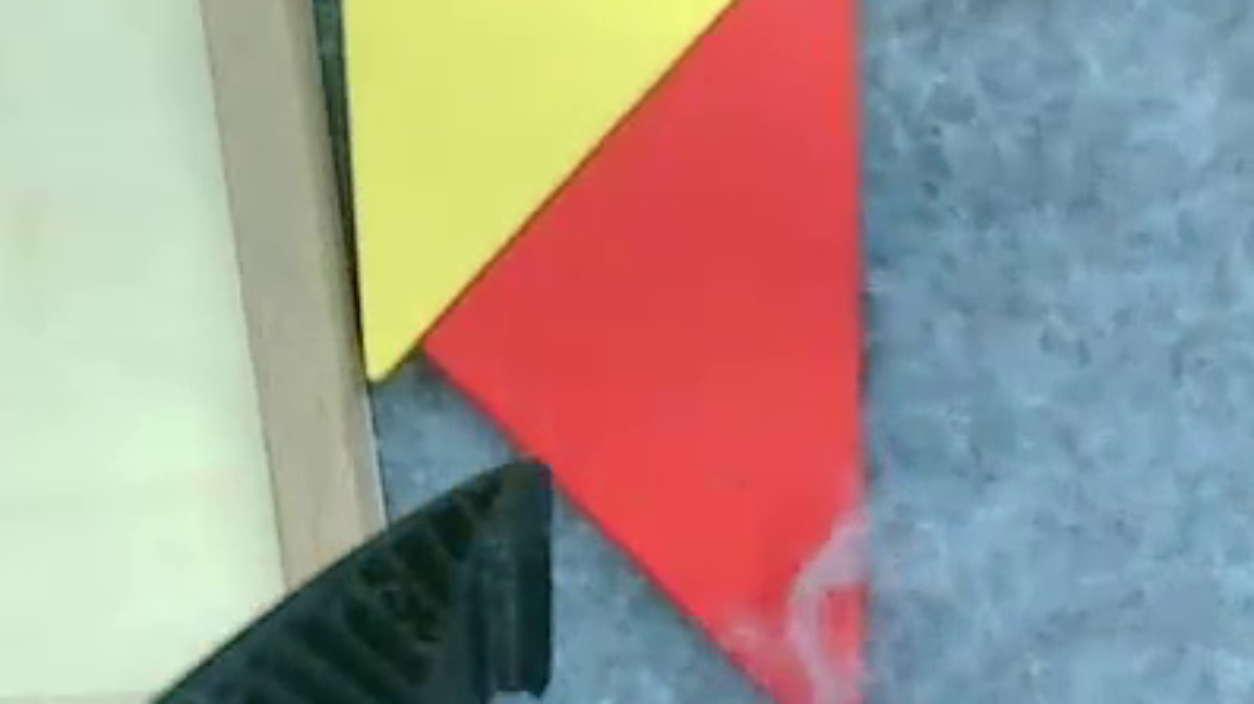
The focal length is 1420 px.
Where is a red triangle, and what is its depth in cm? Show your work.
Pixel: (661, 339)
Edges: (434, 330), (857, 326)
Apparent span = sqrt((857 - 434)**2 + (330 - 326)**2) = 423 px
True span ~ 4.8 cm
Distance = focal length * true span / apparent span = 1420 * 4.8 / 423 = 16.1 cm
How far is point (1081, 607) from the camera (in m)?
0.162
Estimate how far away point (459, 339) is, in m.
0.162
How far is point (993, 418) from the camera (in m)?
0.161
